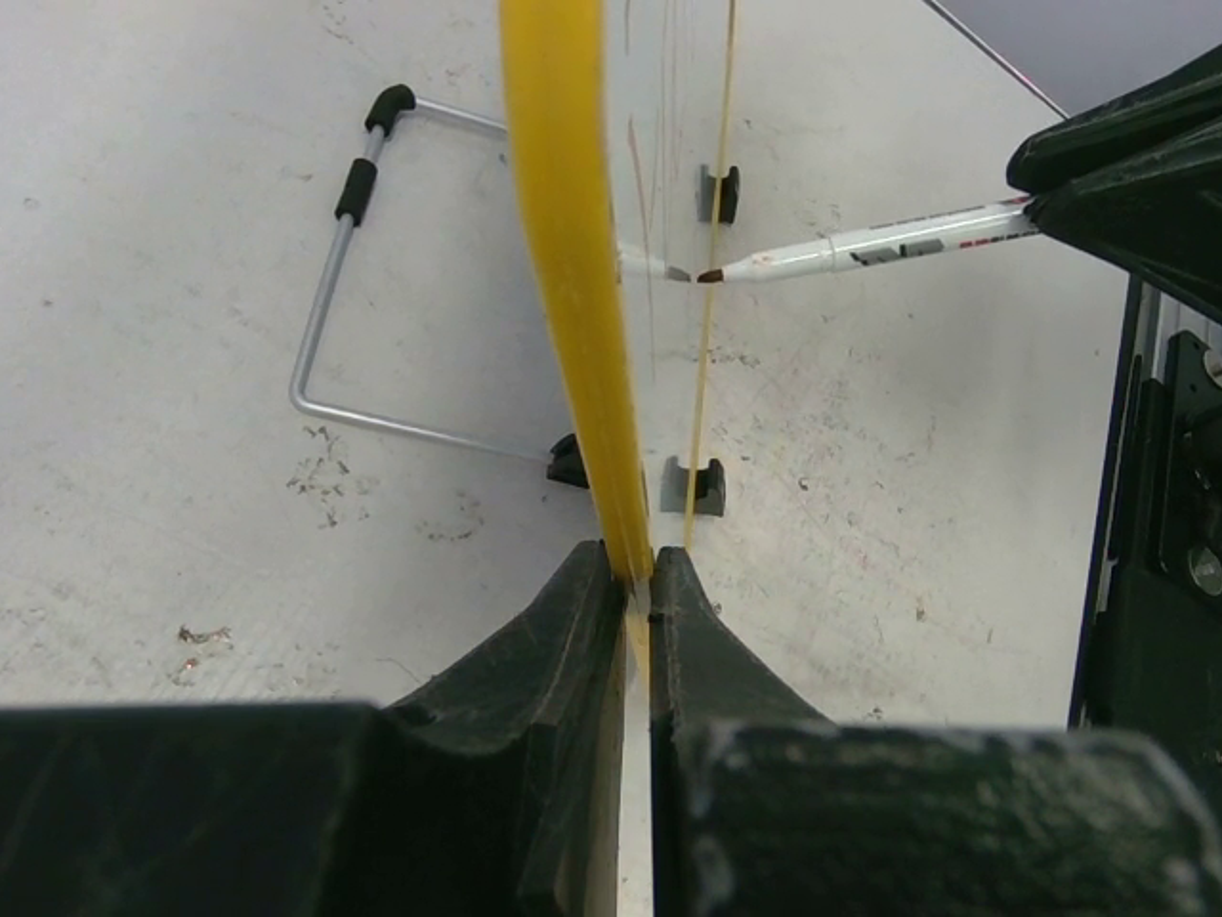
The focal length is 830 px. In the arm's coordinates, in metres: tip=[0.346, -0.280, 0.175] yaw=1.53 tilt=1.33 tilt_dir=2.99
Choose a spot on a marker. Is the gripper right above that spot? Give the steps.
Marker: pixel (919, 237)
Spot straight below the gripper: (449, 691)
Error right in the picture ≈ 0.073 m
Error up in the picture ≈ 0.096 m
Picture right, in the arm's axes = (cos(yaw), sin(yaw)) = (cos(1.53), sin(1.53)) = (0.041, 0.999)
Picture up, in the arm's axes = (-sin(yaw), cos(yaw)) = (-0.999, 0.041)
Move = error right × picture right + error up × picture up = 0.073 × (0.041, 0.999) + 0.096 × (-0.999, 0.041) = (-0.093, 0.077) m
Goal = tip + move = (0.346, -0.280) + (-0.093, 0.077) = (0.253, -0.203) m
Distance to move = √((-0.093)² + 0.077²) = 0.121 m
Lined up (within 0.02 m)? 0.121 ≥ 0.02, so no
